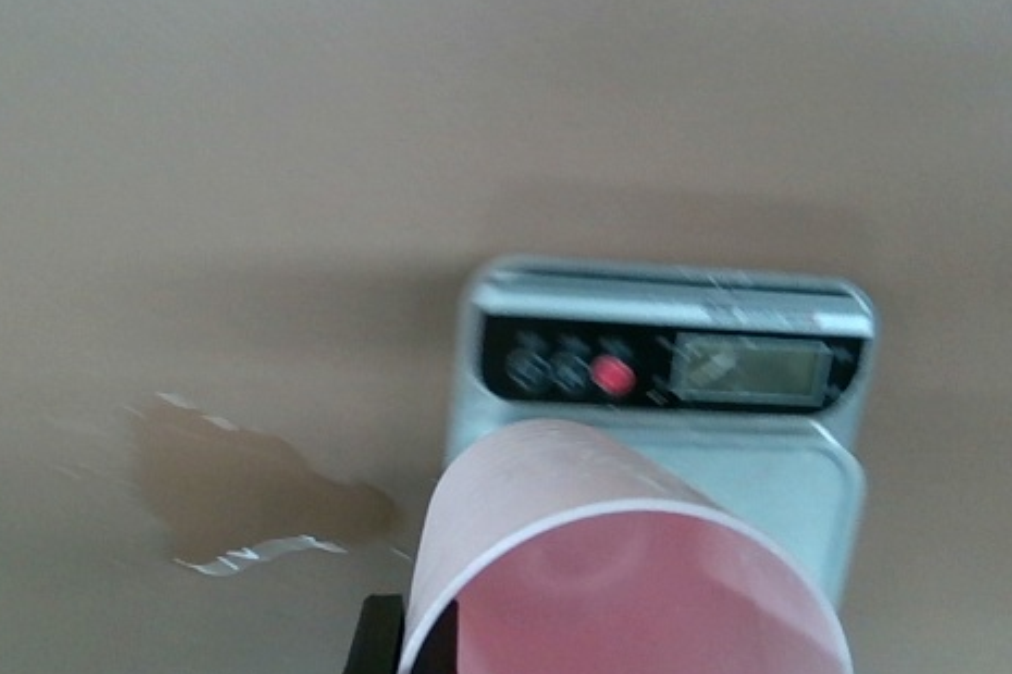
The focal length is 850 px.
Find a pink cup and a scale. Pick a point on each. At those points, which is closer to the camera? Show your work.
Pink cup: pixel (616, 594), depth ≈ 22.1 cm
Scale: pixel (727, 375), depth ≈ 29.9 cm
Comparison: 22.1 < 29.9
Closer to the camera: pink cup
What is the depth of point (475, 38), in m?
0.276
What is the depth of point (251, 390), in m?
0.305
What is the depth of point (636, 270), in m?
0.298
